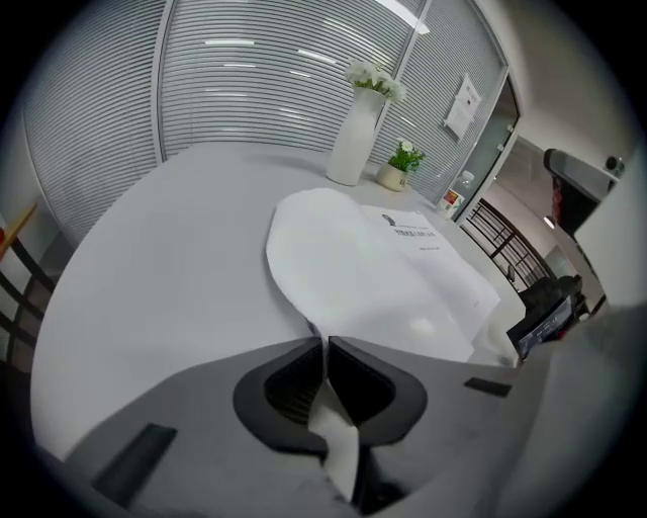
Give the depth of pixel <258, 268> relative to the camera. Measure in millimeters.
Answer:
about 141 mm
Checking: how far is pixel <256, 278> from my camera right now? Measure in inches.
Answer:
about 5.2 in
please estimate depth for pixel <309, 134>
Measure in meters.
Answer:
about 0.658 m
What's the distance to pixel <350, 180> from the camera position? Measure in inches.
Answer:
about 14.9 in
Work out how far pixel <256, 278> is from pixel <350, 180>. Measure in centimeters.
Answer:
about 36.1 cm
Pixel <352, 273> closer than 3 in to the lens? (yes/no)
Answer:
no
